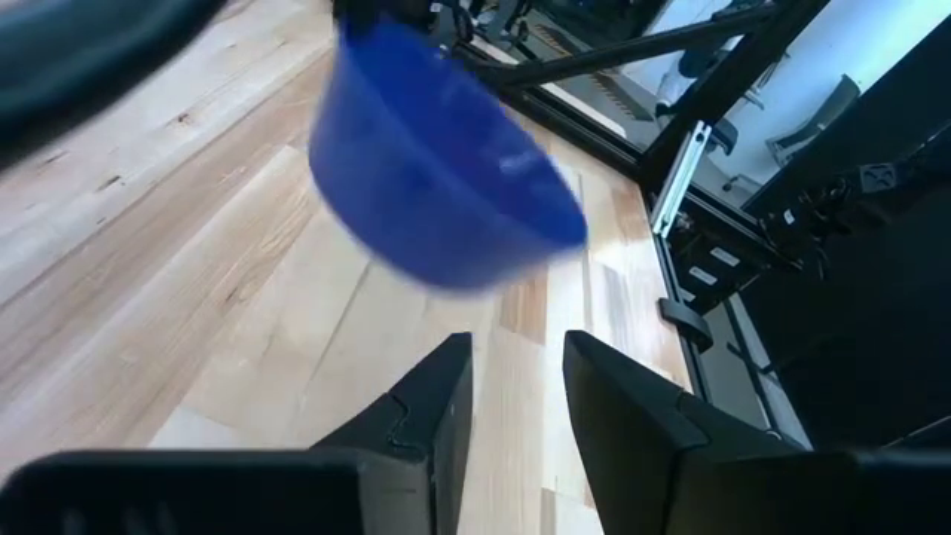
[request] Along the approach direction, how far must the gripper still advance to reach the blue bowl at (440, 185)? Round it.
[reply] Approx. 5 centimeters
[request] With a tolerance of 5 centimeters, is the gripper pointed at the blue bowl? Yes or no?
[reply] Yes
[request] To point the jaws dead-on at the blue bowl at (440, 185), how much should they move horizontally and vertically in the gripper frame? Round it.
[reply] 2 centimeters to the left, 3 centimeters up
